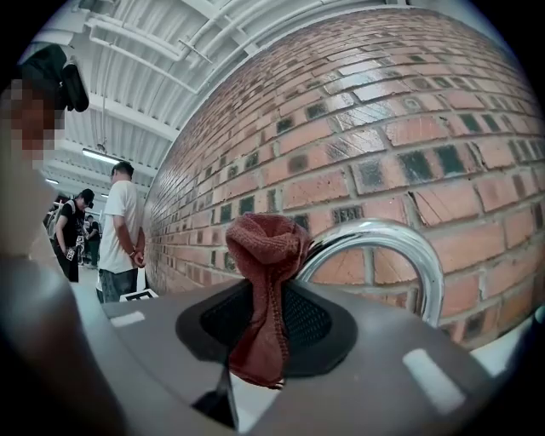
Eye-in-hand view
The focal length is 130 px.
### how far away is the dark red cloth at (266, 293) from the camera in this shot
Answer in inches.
~3.8 inches.

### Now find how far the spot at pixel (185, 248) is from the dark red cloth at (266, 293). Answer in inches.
~20.4 inches.

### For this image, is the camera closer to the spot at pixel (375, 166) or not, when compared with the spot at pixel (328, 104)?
Yes.

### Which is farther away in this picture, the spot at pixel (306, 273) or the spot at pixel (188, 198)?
The spot at pixel (188, 198).

